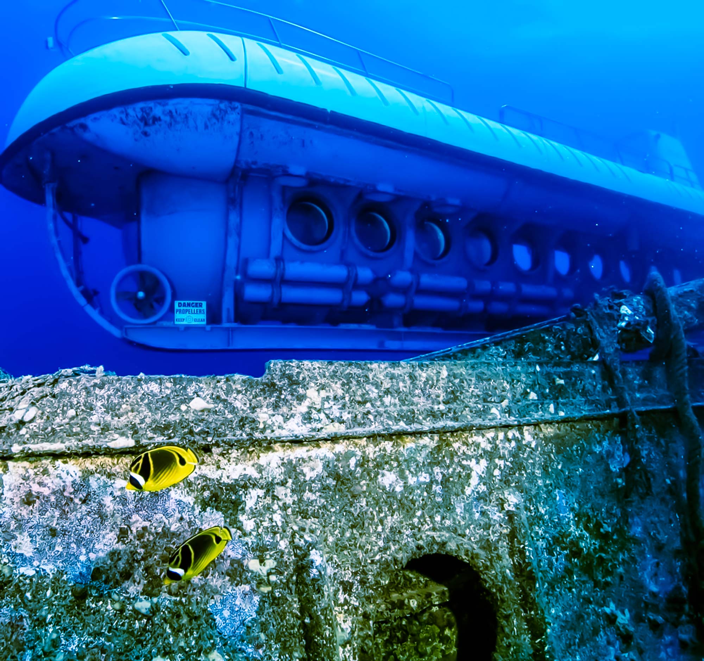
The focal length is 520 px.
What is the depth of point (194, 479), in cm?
130.7
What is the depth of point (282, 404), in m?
1.433
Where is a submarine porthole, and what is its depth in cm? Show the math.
Pixel: (309, 222)
Endpoints: (292, 201), (325, 241)
Size in the image = sqrt((325 - 292)^2 + (241 - 201)^2) = 52 px
Real size ≈ 47.8 cm
Depth = focal length * real size / size in the image = 520 * 47.8 / 52 = 478.0 cm
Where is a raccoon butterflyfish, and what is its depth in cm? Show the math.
Pixel: (161, 467)
Endpoints: (127, 481), (195, 455)
Size in the image = sqrt((195 - 127)^2 + (481 - 455)^2) = 73 px
Real size ≈ 17.1 cm
Depth = focal length * real size / size in the image = 520 * 17.1 / 73 = 121.8 cm
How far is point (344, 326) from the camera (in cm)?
496.5
